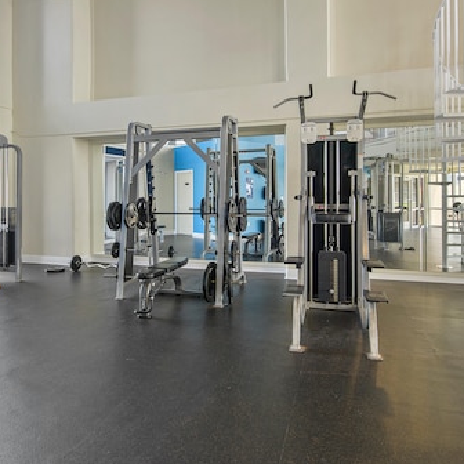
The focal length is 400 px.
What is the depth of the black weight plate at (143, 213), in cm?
499.2
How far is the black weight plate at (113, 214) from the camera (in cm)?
509.4
